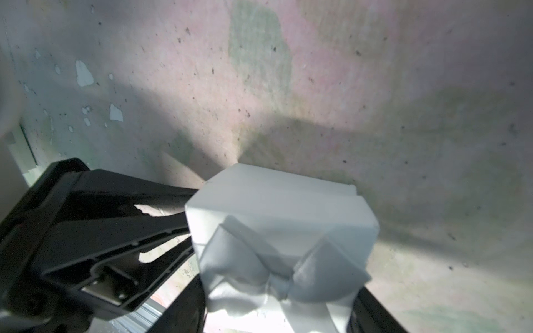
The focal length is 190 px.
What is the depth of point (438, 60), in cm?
7.2
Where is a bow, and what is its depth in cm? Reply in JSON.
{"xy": [232, 272], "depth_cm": 7.1}
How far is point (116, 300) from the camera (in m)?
0.102
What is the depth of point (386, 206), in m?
0.098
